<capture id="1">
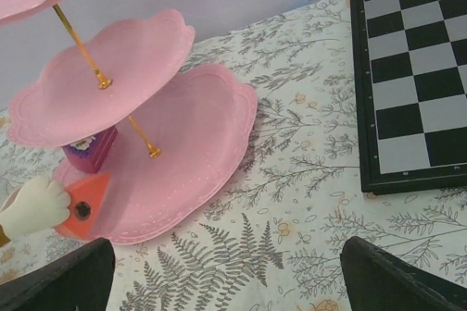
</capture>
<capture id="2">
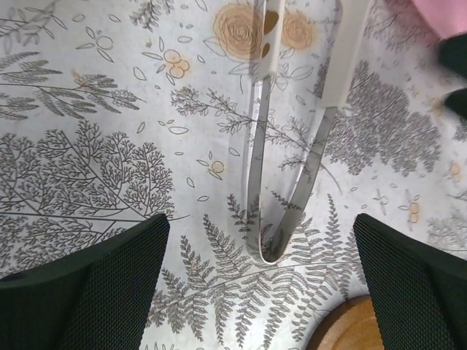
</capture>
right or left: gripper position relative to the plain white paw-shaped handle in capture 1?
Right
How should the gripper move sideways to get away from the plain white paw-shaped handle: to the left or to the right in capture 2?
Left
